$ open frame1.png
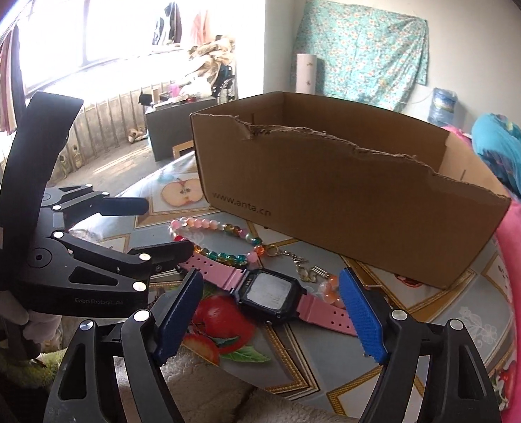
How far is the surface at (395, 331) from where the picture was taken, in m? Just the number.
0.06
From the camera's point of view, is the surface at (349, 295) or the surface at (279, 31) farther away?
surface at (279, 31)
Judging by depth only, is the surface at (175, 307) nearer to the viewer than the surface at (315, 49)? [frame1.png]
yes
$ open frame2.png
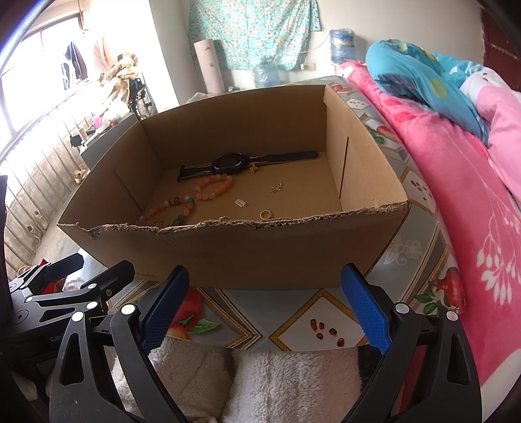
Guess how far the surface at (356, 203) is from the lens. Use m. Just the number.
0.16
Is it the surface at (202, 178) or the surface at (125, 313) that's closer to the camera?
surface at (125, 313)
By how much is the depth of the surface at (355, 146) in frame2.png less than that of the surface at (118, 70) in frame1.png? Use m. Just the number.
1.41
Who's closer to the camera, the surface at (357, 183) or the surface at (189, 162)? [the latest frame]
surface at (357, 183)
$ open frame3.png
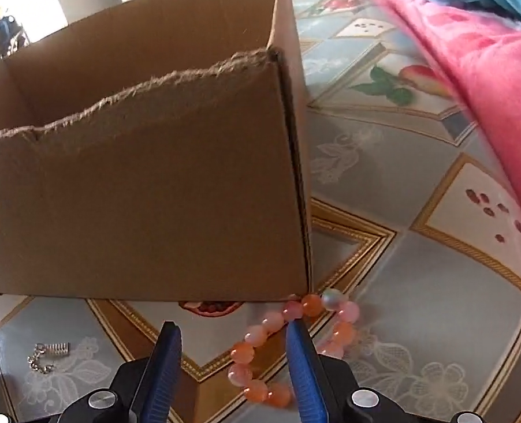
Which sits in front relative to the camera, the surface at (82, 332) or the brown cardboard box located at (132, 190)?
brown cardboard box located at (132, 190)
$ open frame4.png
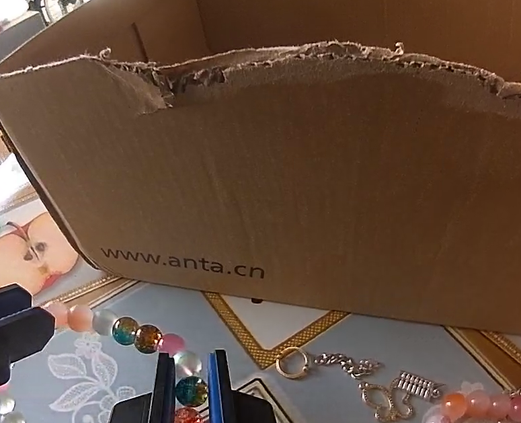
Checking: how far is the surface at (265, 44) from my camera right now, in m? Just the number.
0.27
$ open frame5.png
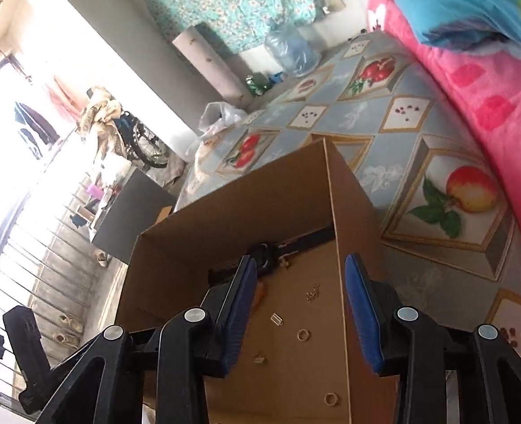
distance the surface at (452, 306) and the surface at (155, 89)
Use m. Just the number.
2.00
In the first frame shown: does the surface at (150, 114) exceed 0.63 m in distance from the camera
yes
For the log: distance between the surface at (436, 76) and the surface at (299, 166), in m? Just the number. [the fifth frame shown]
0.27
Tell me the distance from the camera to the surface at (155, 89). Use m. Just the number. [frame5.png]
1.70
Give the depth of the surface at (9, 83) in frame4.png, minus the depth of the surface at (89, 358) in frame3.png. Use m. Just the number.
-0.06
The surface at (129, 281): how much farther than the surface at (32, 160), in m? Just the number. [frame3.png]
0.06
